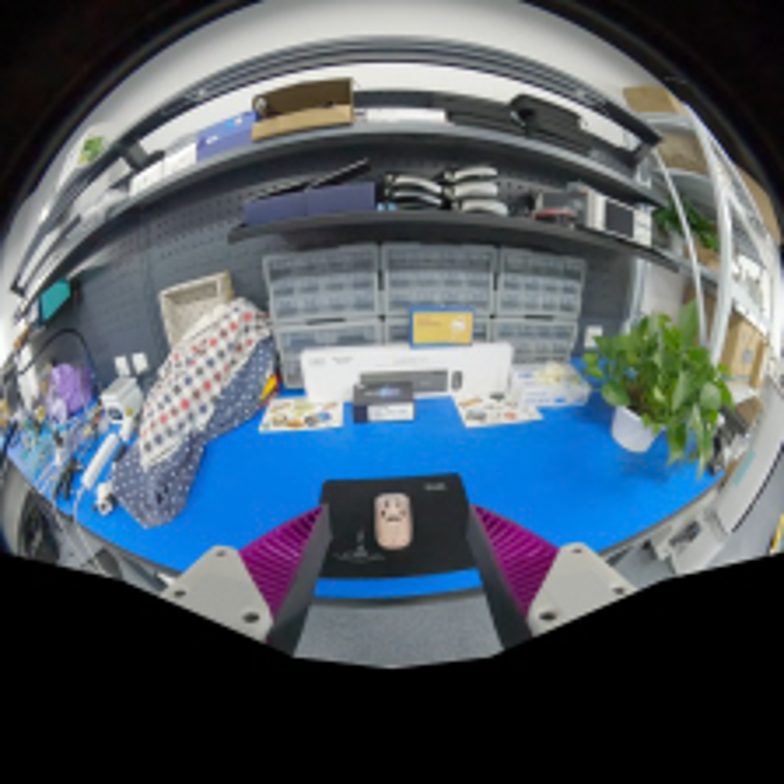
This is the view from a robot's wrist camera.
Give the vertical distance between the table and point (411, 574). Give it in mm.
0 millimetres
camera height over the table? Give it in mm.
435 millimetres
